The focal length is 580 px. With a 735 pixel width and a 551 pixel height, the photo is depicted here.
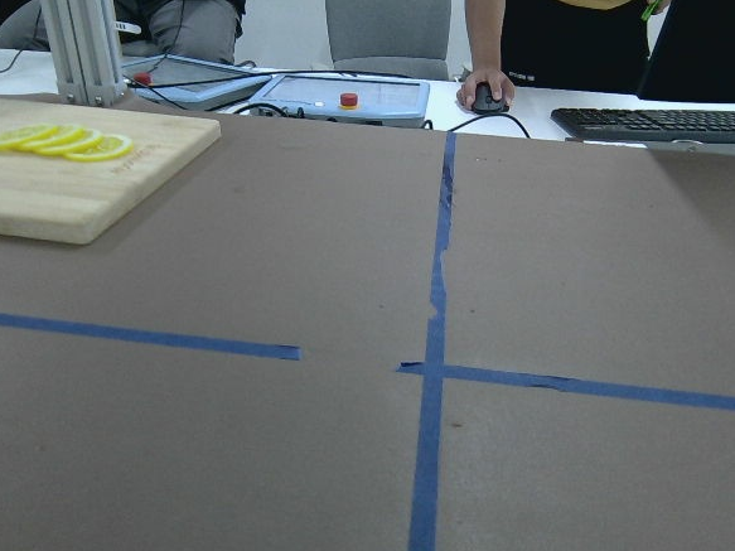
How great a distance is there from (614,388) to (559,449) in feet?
0.190

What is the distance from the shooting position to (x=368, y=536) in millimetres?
220

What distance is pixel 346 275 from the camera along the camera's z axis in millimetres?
379

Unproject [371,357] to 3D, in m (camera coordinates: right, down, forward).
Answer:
(0.002, 0.044, 0.310)

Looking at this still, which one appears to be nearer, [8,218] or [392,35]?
[8,218]

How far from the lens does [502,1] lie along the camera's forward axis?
1.213 meters

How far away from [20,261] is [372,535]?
0.965ft

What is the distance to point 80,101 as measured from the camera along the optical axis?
641mm

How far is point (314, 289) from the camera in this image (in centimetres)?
36.5

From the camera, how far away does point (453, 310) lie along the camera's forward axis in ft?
1.150

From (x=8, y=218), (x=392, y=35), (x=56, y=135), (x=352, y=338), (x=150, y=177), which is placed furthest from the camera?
(x=392, y=35)

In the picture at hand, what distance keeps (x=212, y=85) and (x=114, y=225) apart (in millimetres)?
701

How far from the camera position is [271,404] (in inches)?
10.92

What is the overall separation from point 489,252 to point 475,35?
3.052ft

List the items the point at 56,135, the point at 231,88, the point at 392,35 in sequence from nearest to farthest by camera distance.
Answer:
the point at 56,135 < the point at 231,88 < the point at 392,35

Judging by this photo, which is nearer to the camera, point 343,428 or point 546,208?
point 343,428

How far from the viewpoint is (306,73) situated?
45.35 inches

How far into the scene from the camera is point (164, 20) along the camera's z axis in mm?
1476

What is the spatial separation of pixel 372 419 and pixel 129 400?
0.377 feet

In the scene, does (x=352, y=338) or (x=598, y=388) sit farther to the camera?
(x=352, y=338)

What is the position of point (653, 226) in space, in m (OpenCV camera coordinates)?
(0.228, -0.039, 0.462)

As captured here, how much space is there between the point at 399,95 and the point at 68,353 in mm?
856

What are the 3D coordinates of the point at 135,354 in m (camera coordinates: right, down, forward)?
(-0.120, 0.041, 0.304)
